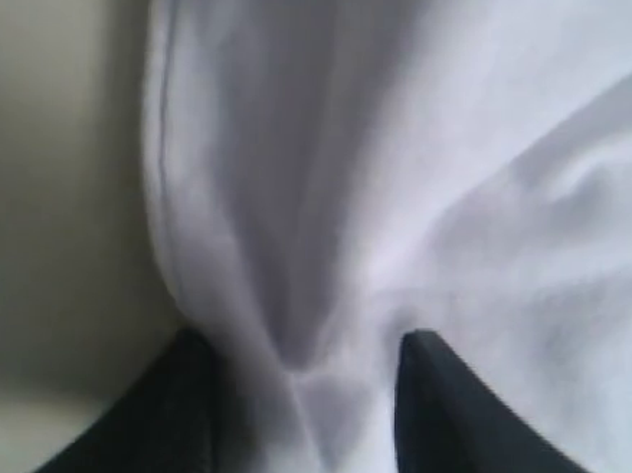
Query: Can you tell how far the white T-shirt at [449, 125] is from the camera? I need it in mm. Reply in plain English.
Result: Depth: 106mm.
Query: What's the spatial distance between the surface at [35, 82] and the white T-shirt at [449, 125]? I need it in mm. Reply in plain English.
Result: ~59mm
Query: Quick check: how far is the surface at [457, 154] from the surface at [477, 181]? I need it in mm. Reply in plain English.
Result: Best guess: 8mm.
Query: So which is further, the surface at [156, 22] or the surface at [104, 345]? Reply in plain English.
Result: The surface at [104, 345] is the more distant one.
